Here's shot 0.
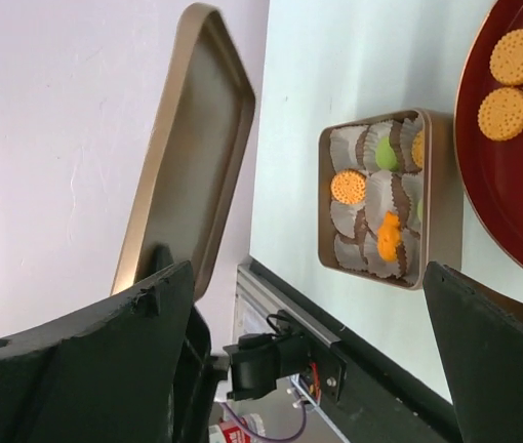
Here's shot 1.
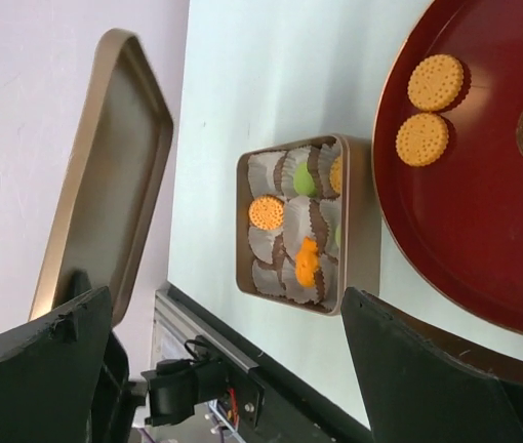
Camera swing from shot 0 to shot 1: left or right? Right
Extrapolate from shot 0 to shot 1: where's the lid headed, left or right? Left
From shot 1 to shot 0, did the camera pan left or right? Left
